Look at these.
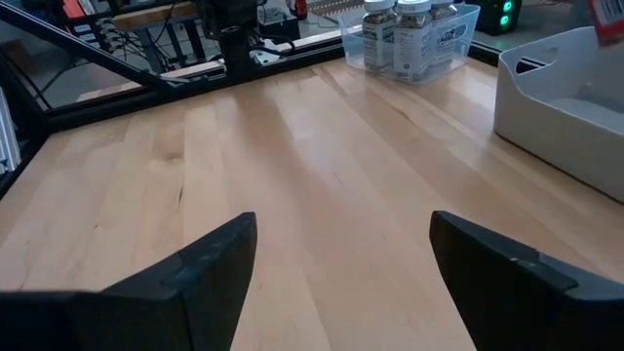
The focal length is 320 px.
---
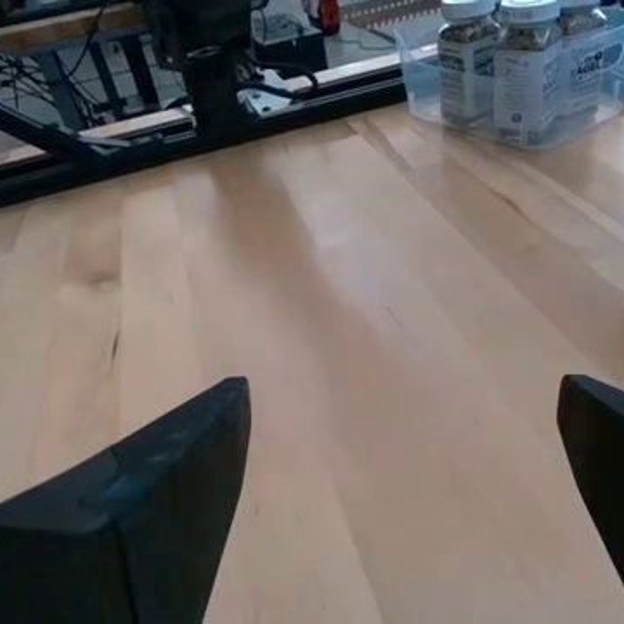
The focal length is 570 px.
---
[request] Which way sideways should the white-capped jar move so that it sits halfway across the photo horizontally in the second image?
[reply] Left
